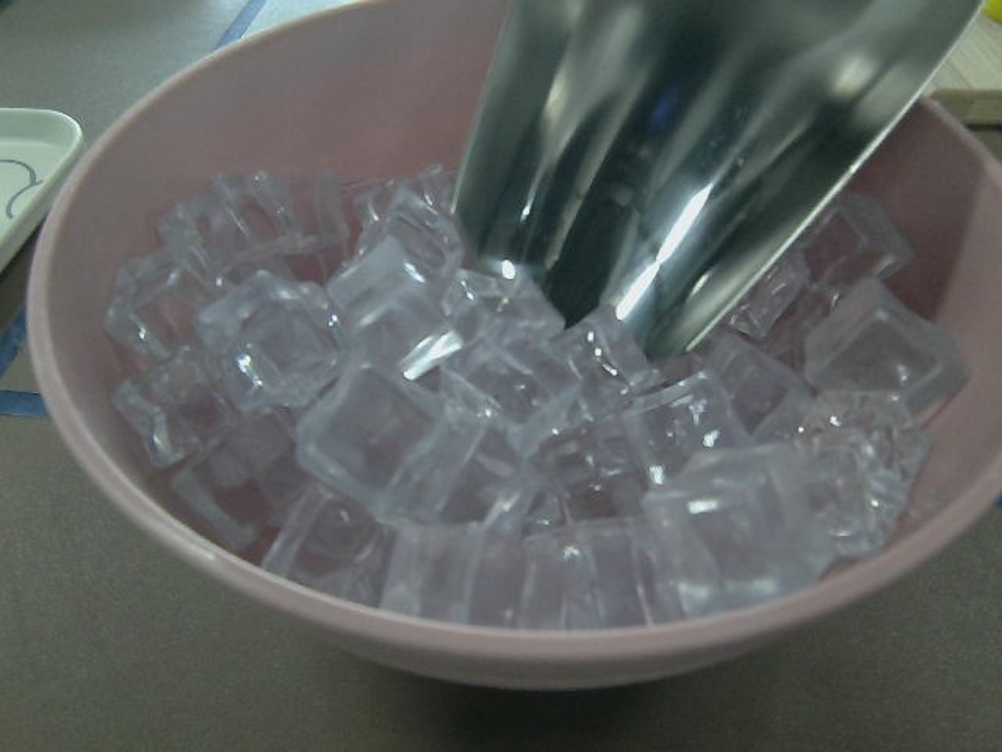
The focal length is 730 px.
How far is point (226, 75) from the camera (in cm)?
19.0
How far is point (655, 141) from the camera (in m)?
0.18
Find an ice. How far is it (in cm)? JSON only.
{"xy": [871, 345], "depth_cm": 16.1}
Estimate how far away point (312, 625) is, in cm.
10.0
